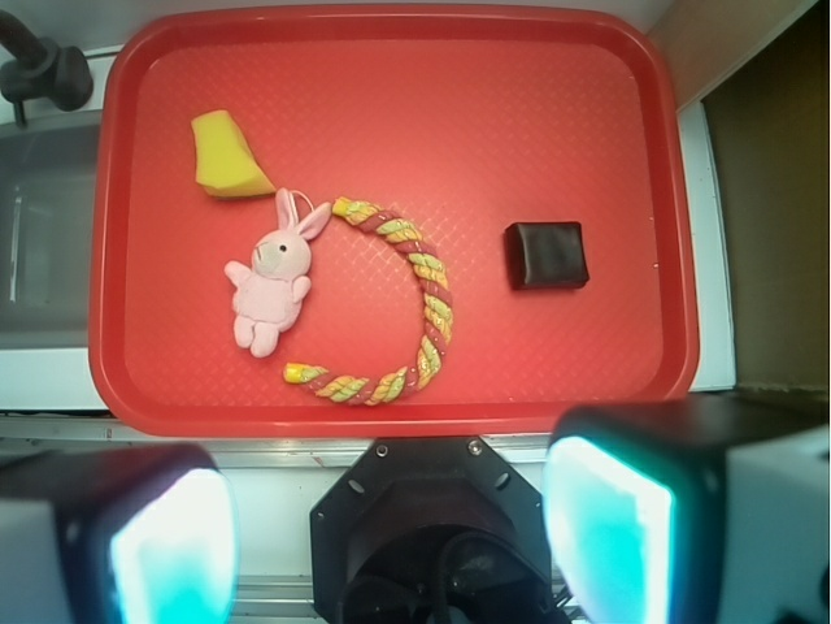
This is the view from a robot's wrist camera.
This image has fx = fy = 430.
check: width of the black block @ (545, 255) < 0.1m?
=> yes
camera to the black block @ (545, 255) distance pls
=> about 0.27m
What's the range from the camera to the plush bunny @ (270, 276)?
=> about 0.26m
